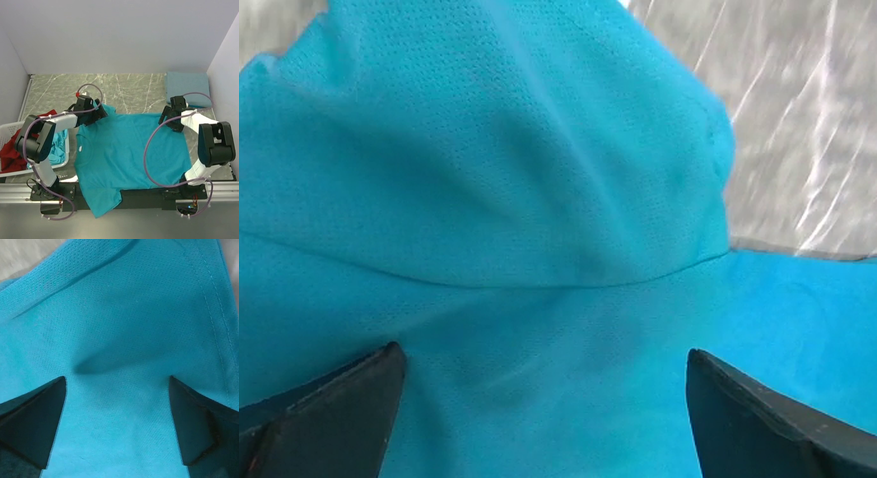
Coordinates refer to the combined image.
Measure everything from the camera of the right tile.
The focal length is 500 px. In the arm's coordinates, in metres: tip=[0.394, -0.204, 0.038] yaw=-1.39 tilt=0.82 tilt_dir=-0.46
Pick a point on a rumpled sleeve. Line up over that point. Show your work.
Rumpled sleeve: pixel (486, 156)
Where the gripper would land: (508, 337)
Gap right in the image: about -0.011 m
Gap up in the image: about 0.058 m
Image right, in the arm's axes = (cos(yaw), sin(yaw)) = (cos(-1.39), sin(-1.39)) = (0.180, -0.984)
Image up, in the arm's axes = (-sin(yaw), cos(yaw)) = (0.984, 0.180)
Move = gap right * image right + gap up * image up = -0.011 * (0.180, -0.984) + 0.058 * (0.984, 0.180) = (0.055, 0.021) m
Target = tip + move = (0.394, -0.204) + (0.055, 0.021) = (0.449, -0.183) m
Distance to move = sqrt(0.055^2 + 0.021^2) = 0.059 m
Lined up before moving (within 0.02 m)? 0.059 >= 0.02, so no
